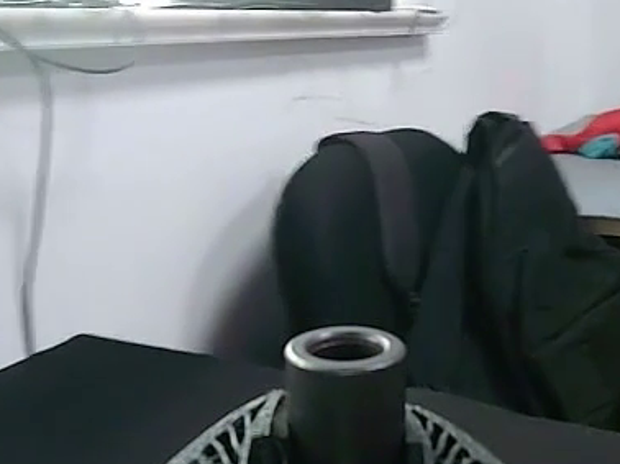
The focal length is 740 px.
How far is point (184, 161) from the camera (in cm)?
74.5
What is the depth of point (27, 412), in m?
0.518
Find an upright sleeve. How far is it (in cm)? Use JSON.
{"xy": [345, 435], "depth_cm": 11.9}
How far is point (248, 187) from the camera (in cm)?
83.9
